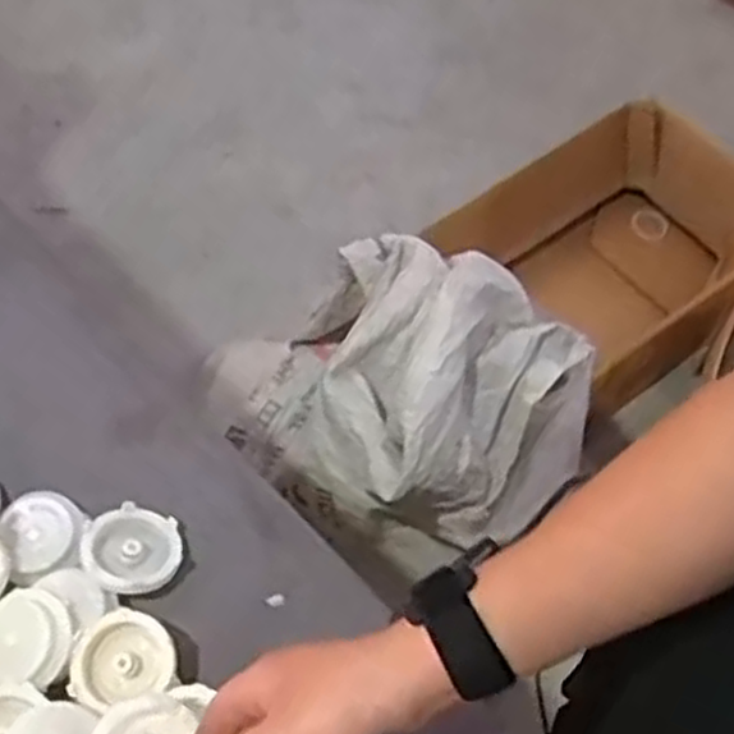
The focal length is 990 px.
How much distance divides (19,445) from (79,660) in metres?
0.175

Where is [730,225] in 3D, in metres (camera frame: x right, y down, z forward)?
(0.601, -0.232, 1.622)

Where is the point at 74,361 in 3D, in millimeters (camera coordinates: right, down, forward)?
(-204, -4, 707)

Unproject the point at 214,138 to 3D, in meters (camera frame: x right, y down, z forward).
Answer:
(-0.277, -0.416, 1.844)

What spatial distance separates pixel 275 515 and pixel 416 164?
138.0cm

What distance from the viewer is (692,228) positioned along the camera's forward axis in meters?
1.649

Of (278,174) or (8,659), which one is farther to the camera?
(278,174)

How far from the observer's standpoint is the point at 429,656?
1.359 feet

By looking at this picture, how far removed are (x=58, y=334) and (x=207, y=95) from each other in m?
1.240

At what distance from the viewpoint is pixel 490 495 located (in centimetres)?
91.4

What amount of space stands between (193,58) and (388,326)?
1.160 m

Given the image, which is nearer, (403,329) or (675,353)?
(403,329)

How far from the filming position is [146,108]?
182.7 cm

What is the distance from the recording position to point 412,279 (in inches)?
37.41

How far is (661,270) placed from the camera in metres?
1.672

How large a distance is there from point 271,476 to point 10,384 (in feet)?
1.242

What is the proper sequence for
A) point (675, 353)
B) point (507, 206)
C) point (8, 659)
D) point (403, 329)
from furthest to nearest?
point (507, 206), point (675, 353), point (403, 329), point (8, 659)

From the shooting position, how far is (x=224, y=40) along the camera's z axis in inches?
75.66

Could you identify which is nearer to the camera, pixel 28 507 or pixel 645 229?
pixel 28 507

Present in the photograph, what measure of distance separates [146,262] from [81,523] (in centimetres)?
119.2

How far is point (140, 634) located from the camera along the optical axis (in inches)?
22.62

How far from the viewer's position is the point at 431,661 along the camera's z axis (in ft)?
1.359

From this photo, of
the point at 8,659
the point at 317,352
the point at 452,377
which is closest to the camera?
the point at 8,659
